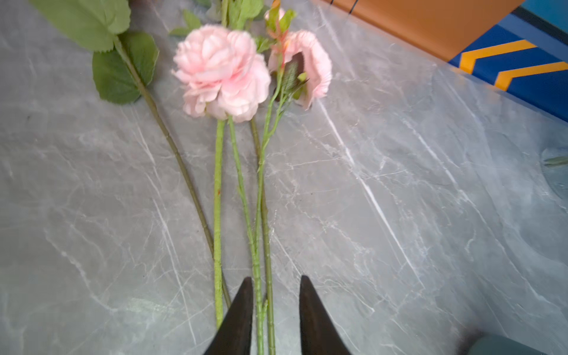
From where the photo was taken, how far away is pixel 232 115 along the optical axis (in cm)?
16.9

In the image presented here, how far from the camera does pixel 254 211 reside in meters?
0.200

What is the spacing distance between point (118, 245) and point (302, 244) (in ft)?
0.538

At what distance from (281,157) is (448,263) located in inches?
9.09

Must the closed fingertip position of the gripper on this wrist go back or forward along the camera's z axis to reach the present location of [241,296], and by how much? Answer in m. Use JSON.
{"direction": "back", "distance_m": 0.017}

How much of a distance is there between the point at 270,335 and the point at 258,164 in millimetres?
148

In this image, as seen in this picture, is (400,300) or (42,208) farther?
(400,300)

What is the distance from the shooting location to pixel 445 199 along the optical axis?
25.9 centimetres

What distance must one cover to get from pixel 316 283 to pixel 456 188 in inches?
9.15

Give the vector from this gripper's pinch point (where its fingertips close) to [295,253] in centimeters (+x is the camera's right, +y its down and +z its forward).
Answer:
(1.9, 2.4, 10.5)

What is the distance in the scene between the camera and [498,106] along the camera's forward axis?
335 millimetres

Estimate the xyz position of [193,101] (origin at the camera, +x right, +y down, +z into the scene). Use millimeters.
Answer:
(-66, -54, 159)

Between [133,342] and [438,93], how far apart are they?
1.517ft

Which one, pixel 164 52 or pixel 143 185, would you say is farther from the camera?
pixel 164 52

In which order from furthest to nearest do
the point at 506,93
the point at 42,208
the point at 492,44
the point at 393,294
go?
the point at 506,93, the point at 492,44, the point at 393,294, the point at 42,208

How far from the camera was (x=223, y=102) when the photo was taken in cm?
15.6

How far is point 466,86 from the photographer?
0.328 meters

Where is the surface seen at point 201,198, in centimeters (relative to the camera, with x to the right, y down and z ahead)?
(-7.3, 2.2, 19.2)

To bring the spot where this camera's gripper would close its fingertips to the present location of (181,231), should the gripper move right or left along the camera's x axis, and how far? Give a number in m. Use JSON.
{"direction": "left", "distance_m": 0.086}

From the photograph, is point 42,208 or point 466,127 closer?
point 42,208

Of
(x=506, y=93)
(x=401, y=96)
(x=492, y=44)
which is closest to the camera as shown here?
(x=401, y=96)

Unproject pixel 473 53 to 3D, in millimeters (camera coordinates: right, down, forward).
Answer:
(341, -195, 344)

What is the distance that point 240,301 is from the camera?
7.4cm

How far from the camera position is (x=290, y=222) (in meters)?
0.205

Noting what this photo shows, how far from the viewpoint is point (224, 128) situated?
0.215 metres

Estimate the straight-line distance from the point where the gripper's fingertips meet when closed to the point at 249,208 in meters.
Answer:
0.111

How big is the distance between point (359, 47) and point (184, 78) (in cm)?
26.5
